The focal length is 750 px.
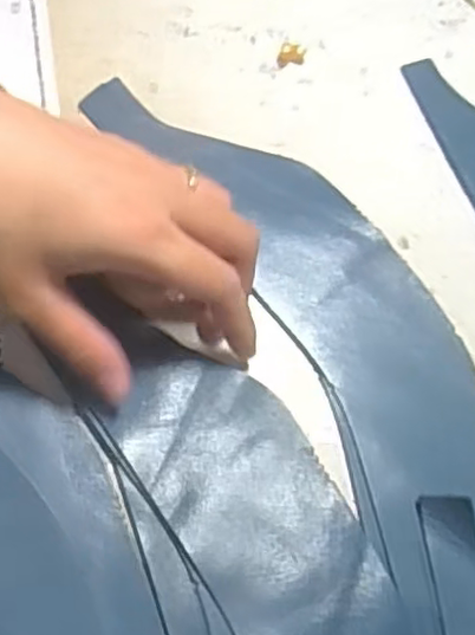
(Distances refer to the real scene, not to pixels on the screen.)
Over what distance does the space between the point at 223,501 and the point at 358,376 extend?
78 millimetres

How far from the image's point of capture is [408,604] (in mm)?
284

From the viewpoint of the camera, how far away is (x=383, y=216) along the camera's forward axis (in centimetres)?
35.4

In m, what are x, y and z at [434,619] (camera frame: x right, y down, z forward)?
(0.068, 0.109, 0.284)

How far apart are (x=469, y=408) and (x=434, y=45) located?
0.20 metres

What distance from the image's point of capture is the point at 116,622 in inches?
10.42

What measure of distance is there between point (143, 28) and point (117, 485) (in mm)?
235

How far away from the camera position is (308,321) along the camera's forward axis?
32.6 cm

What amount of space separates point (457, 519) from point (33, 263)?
18.3cm

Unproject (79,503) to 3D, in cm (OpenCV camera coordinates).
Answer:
(-6.0, 7.0, 27.5)

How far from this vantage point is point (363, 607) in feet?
0.92

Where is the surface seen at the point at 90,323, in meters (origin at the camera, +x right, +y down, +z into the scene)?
(-0.053, 0.002, 0.263)

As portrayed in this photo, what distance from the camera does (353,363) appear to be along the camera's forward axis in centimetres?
32.2

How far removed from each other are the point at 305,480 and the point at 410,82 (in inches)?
8.50

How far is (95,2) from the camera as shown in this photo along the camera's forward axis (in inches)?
15.26

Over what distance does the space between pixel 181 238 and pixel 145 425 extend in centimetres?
7.7

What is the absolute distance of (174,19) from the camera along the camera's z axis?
0.39 metres

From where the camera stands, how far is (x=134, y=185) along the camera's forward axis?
0.829 feet
